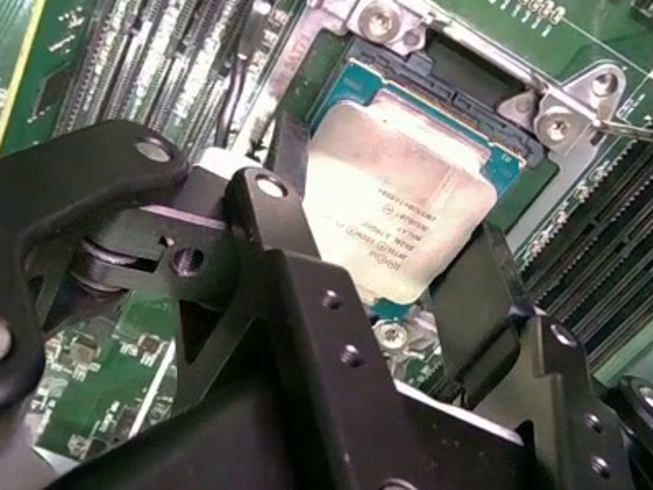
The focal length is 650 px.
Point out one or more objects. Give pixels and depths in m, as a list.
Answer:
- cpu (399, 207): 0.151 m
- open socket (374, 20): 0.135 m

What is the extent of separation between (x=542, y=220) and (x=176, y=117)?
0.308 feet

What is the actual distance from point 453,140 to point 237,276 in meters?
0.063

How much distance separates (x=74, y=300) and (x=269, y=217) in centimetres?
3.4

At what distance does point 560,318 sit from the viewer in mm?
179

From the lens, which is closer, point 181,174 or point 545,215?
point 181,174

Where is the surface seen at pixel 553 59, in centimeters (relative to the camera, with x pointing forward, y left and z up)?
(14.4, -5.1, 4.1)

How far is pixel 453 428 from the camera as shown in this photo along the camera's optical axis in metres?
0.090

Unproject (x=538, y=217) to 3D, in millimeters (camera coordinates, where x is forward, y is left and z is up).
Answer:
(163, -54, 7)

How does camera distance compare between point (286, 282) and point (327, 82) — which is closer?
point (286, 282)

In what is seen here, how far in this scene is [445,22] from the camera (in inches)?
5.33

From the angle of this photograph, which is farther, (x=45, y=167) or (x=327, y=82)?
(x=327, y=82)

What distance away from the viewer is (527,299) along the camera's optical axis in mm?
136

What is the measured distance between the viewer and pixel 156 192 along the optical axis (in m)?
0.104

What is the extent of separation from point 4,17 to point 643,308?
176 millimetres

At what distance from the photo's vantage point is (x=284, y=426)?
0.075 m

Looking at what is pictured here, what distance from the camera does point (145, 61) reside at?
0.478 feet

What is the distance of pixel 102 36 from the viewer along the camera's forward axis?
0.142 m
